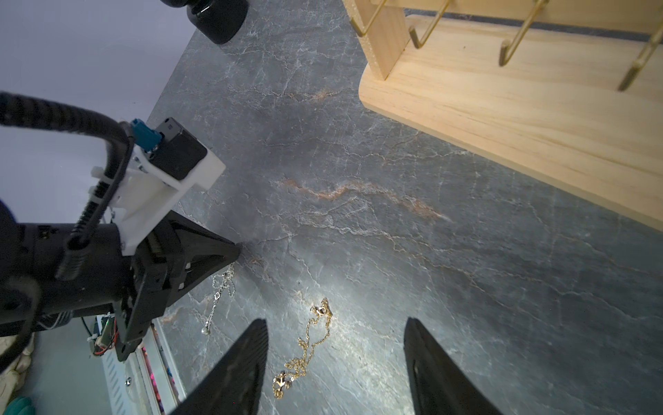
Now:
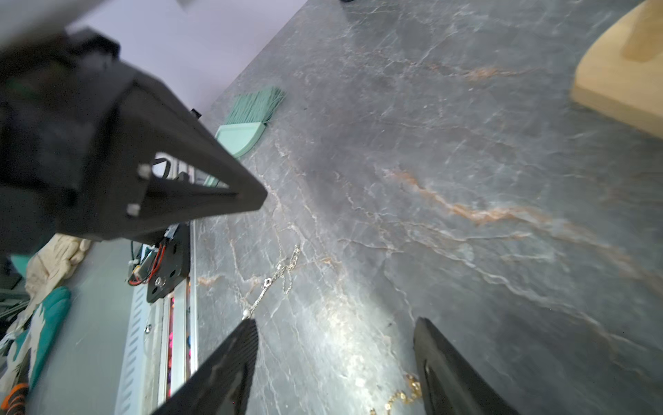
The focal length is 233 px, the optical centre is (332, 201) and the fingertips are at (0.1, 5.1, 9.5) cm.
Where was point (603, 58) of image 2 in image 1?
[368, 80]
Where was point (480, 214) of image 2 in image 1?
[332, 193]
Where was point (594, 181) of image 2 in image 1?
[378, 155]
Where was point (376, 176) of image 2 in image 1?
[272, 188]
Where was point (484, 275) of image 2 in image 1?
[339, 230]
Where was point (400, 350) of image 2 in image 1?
[307, 295]
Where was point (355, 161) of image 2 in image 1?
[257, 181]
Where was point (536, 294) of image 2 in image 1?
[362, 230]
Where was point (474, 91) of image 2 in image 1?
[317, 110]
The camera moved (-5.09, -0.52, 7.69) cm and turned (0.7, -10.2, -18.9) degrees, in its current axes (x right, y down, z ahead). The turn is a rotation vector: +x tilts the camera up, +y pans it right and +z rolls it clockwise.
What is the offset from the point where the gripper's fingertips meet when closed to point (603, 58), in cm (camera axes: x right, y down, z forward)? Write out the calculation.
Same point in image 1: (368, 80)
Lens distortion: small
With the camera's turn undone = (368, 80) rotated by (-0.7, 10.2, 18.9) degrees = (451, 103)
Disparity in x = 451 - 603 = -152 px
Pixels from centre = 451 - 332 = 119 px
Depth = (focal length * move right - pixels from centre * move ahead) / disparity = (233 * (-5.09) - 119 * 7.69) / (-152) = (-1185.97 - 915.11) / (-152) = -2101.08 / (-152) = 13.8 cm
Right of the camera ≈ 16.1 cm
Down from the camera ≈ -7.9 cm
From the fingertips = (right, down, depth) - fingertips = (16.1, -7.9, 13.8) - (0.1, 5.1, 9.5) = (16.0, -13.0, 4.3) cm
Between the fingers? no
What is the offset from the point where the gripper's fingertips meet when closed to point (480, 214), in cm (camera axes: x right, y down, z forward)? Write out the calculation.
Same point in image 1: (332, 193)
Lens distortion: small
With the camera's turn undone = (332, 193) rotated by (-0.7, 10.2, 18.9) degrees = (375, 203)
Disparity in x = 375 - 480 = -105 px
Pixels from centre = 375 - 332 = 43 px
Depth = (focal length * move right - pixels from centre * move ahead) / disparity = (233 * (-5.09) - 43 * 7.69) / (-105) = (-1185.97 - 330.67) / (-105) = -1516.64 / (-105) = 14.4 cm
Right of the camera = (x - centre x) * depth / focal length = (480 - 332) * 14.4 / 233 = 9.1 cm
Down from the camera = (y - centre y) * depth / focal length = (214 - 201) * 14.4 / 233 = 0.8 cm
From the fingertips = (right, down, depth) - fingertips = (9.1, 0.8, 14.4) - (0.1, 5.1, 9.5) = (9.0, -4.3, 4.9) cm
Between the fingers? no
